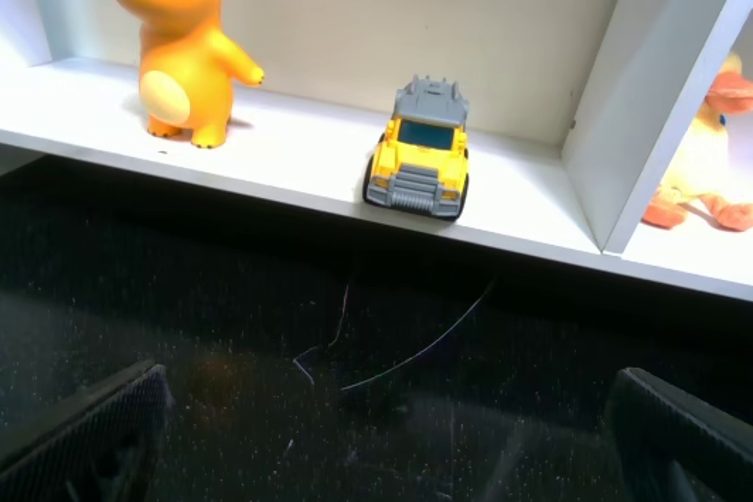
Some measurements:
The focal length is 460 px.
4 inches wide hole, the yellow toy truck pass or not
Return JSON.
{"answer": true}
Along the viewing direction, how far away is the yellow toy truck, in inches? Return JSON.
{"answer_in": 10.3}
